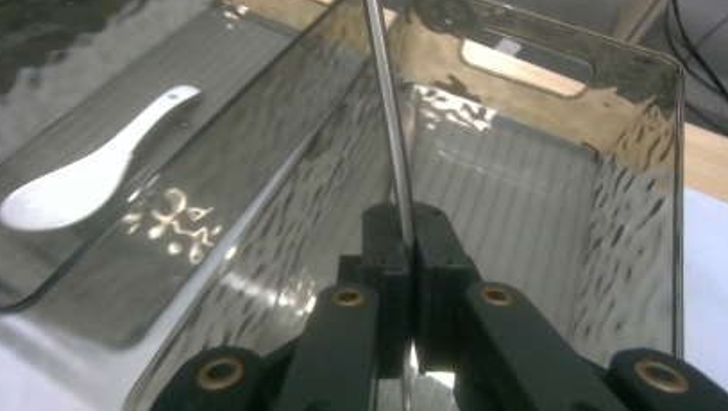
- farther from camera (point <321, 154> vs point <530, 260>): Point <530, 260>.
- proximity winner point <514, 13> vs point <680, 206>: Point <680, 206>.
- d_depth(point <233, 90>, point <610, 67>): 56 mm.
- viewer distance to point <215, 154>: 180 mm.
